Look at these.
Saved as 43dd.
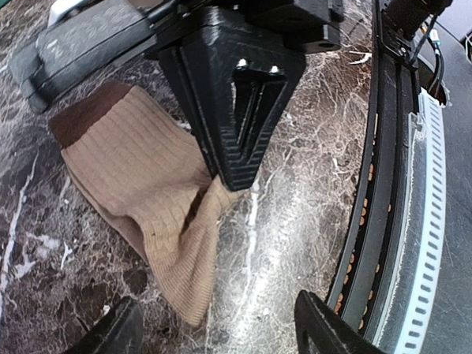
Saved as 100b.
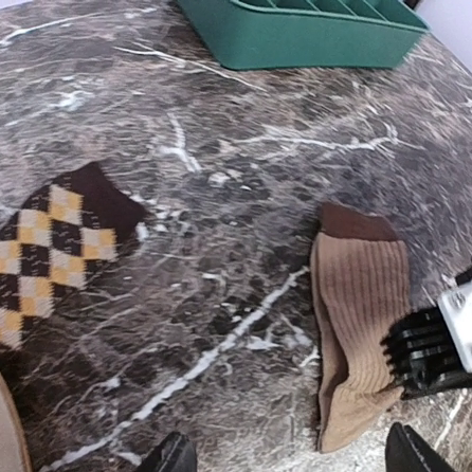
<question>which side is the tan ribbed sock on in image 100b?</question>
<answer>right</answer>
